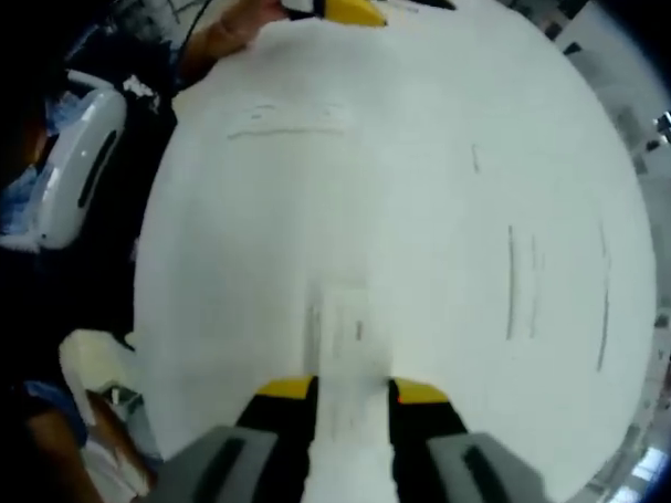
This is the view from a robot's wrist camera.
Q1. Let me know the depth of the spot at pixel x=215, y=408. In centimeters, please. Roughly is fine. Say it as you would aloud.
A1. Thirteen centimetres.

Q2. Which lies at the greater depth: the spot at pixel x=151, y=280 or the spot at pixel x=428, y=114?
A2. The spot at pixel x=428, y=114.

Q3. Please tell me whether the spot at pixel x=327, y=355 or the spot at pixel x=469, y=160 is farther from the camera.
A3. The spot at pixel x=469, y=160.

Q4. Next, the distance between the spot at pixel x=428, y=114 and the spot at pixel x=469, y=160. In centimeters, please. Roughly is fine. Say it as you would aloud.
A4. Six centimetres.

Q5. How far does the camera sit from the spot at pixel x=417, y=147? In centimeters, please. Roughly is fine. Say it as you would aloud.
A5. Seventeen centimetres.

